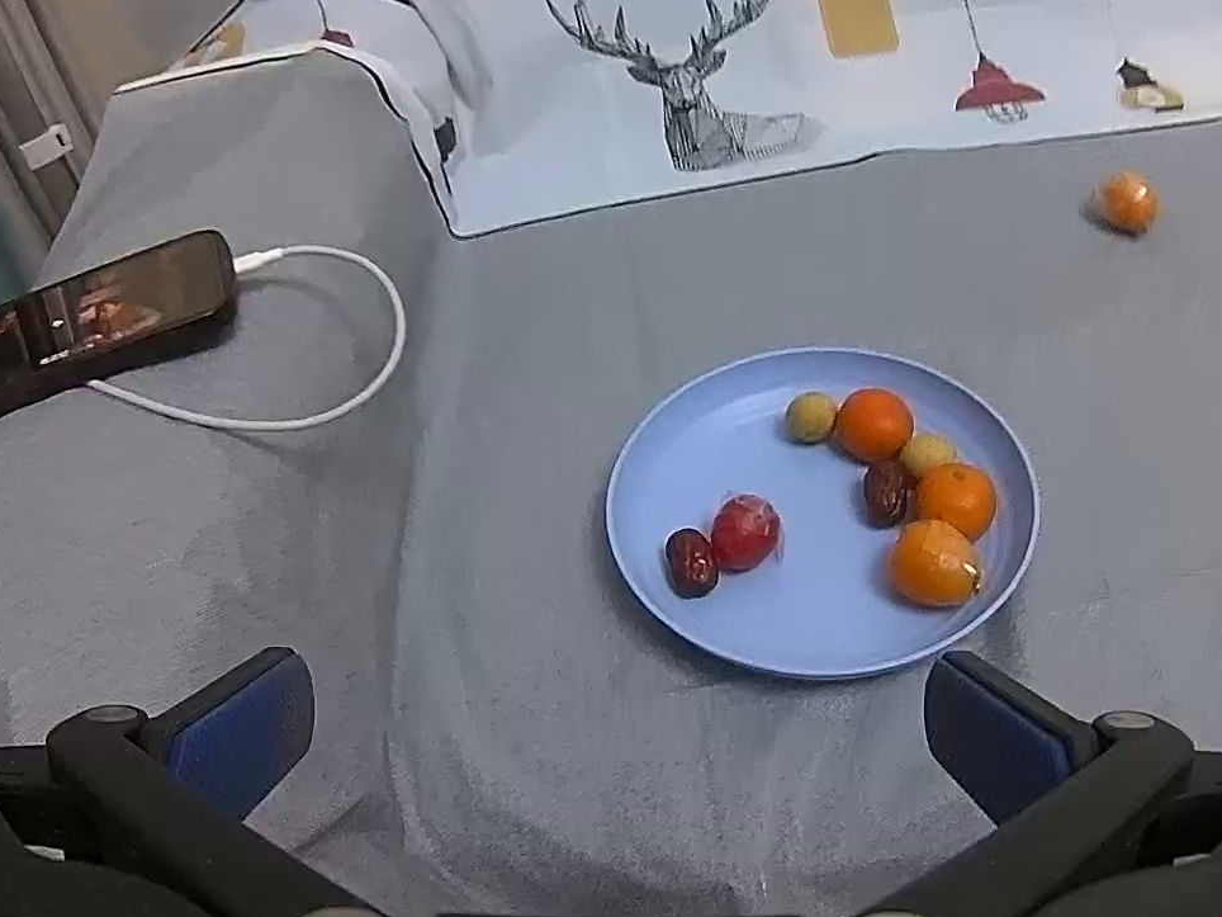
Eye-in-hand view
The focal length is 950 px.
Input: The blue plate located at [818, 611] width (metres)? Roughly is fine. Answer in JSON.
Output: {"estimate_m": 0.20}
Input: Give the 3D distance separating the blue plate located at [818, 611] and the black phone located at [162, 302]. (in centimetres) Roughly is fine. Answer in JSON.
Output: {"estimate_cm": 31}
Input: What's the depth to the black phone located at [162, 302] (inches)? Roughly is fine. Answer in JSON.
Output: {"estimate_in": 14}
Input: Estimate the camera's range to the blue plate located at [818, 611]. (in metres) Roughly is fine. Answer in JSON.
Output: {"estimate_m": 0.40}
